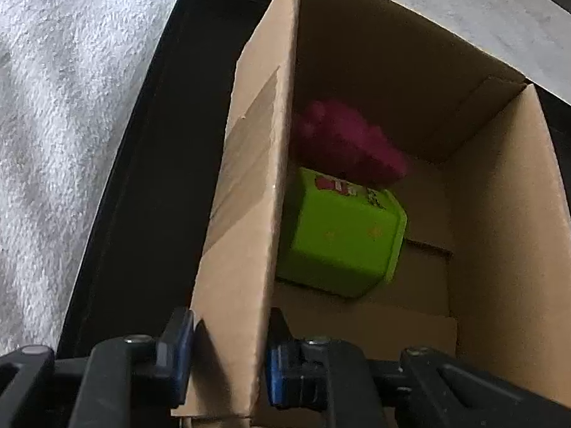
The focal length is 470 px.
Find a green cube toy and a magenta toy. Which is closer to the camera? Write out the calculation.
Green cube toy: at (341, 237), depth: about 18.9 cm
Magenta toy: at (347, 140), depth: about 22.6 cm
Compare the depths: 18.9 < 22.6
Closer: green cube toy
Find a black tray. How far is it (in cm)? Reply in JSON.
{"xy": [136, 177], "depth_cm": 22.6}
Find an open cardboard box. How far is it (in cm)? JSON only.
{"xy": [514, 240], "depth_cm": 20.3}
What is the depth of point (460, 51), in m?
0.209
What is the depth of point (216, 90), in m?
0.267
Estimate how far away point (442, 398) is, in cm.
7.0
